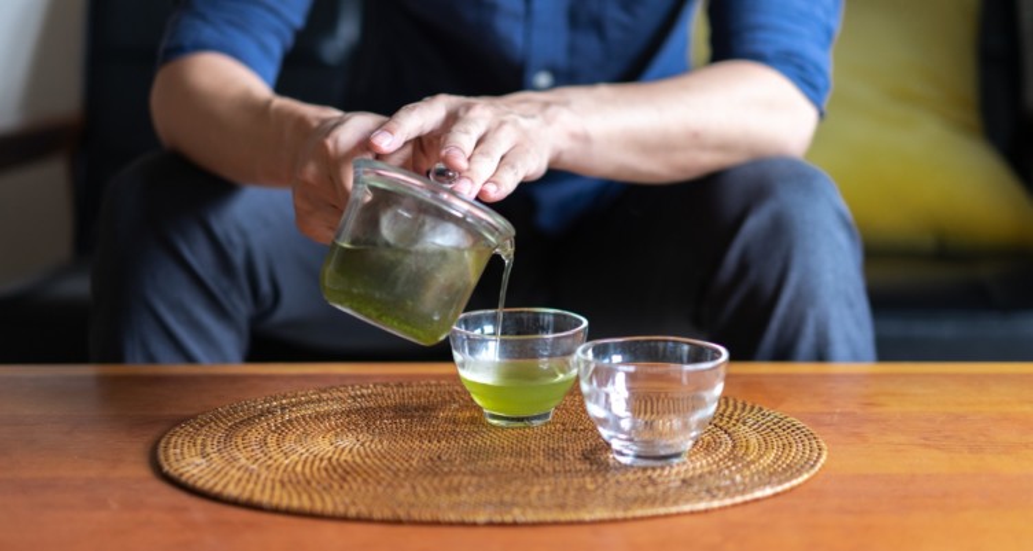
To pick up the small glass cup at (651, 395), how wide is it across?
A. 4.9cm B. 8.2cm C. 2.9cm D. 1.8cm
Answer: B. 8.2cm
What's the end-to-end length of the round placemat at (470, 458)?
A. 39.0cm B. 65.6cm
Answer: A. 39.0cm
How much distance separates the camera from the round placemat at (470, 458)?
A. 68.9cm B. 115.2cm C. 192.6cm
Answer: B. 115.2cm
